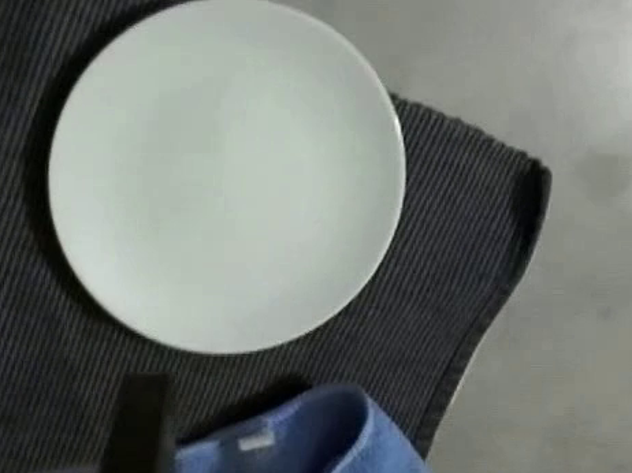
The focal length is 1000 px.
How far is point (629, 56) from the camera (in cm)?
42.3
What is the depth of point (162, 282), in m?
0.402
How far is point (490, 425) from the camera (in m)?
0.460
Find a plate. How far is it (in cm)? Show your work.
Location: (229, 170)
Edges: (48, 175), (404, 175)
Apparent size = 404 - 48 = 356 px
Real size ≈ 14.0 cm
Distance = focal length · real size / apparent size = 1000 · 14.0 / 356 = 39.3 cm
